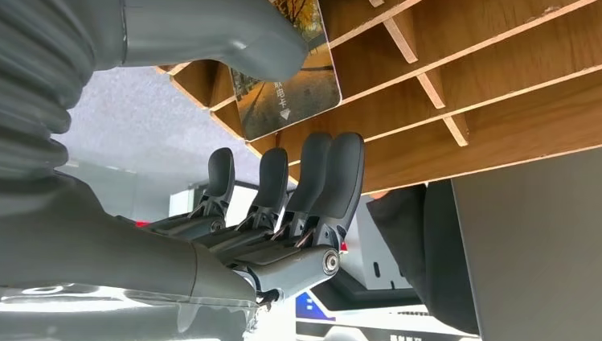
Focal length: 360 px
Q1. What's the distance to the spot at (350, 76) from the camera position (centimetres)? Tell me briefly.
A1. Close to 16.6 cm.

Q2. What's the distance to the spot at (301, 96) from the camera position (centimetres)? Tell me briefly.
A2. Close to 15.3 cm.

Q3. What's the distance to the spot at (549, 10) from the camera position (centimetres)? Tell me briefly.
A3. Close to 10.8 cm.

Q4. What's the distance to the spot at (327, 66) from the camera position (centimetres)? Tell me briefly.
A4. Close to 14.4 cm.

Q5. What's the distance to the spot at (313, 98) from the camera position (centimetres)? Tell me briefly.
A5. Close to 15.0 cm.

